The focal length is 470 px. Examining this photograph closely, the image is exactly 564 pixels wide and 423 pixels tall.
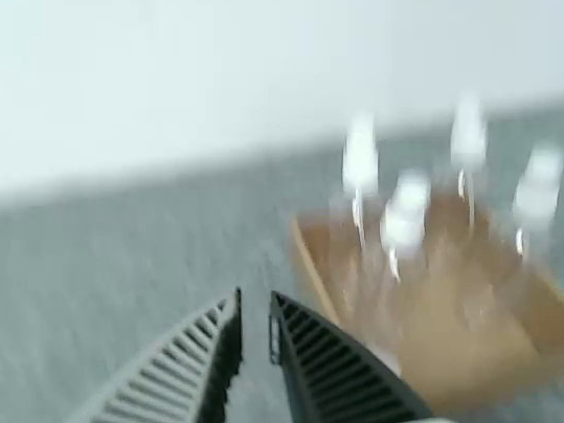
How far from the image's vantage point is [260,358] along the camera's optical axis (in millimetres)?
325

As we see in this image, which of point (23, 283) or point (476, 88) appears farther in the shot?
point (476, 88)

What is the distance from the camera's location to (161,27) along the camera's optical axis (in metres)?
0.424

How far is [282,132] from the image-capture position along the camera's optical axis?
0.505 metres

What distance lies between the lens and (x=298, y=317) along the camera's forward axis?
0.116 m

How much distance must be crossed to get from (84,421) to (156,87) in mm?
411

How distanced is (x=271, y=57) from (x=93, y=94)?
16.9 centimetres

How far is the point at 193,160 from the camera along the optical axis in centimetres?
48.4

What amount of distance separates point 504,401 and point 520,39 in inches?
14.69

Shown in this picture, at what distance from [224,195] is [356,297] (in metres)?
0.160

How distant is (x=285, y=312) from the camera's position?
0.119 meters

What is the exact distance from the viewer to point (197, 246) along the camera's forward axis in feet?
1.301

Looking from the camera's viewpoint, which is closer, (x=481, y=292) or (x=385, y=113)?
(x=481, y=292)

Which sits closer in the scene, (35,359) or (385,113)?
(35,359)

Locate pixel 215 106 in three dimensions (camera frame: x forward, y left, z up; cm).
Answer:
(47.6, 6.7, 10.5)

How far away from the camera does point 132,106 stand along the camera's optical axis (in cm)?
45.8

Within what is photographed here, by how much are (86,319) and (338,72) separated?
326mm

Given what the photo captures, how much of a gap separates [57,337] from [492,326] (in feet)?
1.027

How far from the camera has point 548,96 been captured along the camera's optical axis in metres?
0.522

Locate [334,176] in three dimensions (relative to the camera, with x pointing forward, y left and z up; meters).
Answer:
(0.444, -0.049, 0.033)

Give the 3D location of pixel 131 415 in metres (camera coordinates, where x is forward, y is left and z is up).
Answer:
(0.081, 0.026, -0.035)
